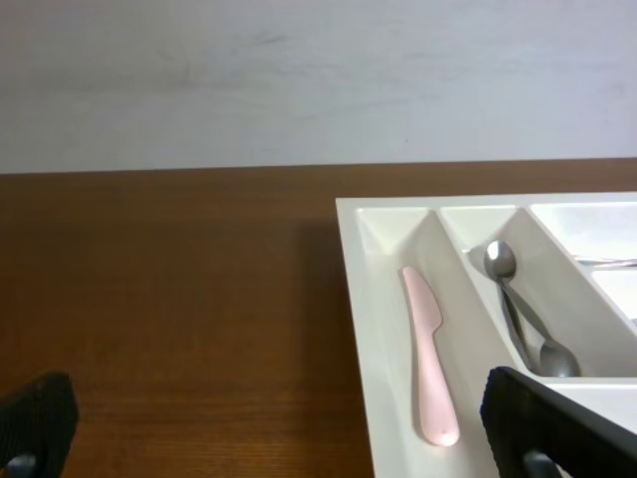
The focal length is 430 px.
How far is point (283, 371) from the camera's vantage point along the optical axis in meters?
0.31

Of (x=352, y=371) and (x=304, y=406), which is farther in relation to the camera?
(x=352, y=371)

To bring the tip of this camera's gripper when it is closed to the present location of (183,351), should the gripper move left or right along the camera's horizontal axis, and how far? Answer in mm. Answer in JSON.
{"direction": "left", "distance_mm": 96}

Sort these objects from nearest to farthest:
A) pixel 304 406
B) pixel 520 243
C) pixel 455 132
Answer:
pixel 304 406 → pixel 520 243 → pixel 455 132

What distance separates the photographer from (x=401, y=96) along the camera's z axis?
0.58 meters

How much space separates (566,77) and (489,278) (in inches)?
13.29

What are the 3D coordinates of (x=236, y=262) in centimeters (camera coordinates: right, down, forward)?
(-8.2, 2.3, 42.7)

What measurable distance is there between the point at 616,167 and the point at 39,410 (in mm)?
707

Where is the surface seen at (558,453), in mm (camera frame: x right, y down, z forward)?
(40, 36, 75)

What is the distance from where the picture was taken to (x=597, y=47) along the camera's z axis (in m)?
0.56

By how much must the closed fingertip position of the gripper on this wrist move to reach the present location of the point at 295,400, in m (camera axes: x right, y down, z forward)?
(-0.007, 0.076, 0.197)

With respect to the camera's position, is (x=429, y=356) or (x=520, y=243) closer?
(x=429, y=356)

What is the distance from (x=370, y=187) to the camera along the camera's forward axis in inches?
22.19

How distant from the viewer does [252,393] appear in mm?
296

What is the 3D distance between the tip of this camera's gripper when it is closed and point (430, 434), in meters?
0.21

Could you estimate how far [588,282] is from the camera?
0.33 metres

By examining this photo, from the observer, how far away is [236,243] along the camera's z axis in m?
0.46

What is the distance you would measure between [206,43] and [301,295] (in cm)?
35.9

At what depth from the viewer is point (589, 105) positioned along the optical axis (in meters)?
0.60

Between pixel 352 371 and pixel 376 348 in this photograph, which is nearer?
pixel 376 348

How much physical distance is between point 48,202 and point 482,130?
0.59 metres

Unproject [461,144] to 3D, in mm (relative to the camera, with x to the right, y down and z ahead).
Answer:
(198, -133, 622)

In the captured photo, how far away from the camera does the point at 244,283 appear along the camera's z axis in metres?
0.40

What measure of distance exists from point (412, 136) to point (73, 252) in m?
0.46

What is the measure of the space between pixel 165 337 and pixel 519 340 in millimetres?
277

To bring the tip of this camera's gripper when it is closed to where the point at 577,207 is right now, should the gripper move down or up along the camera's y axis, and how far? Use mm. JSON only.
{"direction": "up", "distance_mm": 63}

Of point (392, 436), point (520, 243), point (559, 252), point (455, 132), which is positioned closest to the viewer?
point (392, 436)
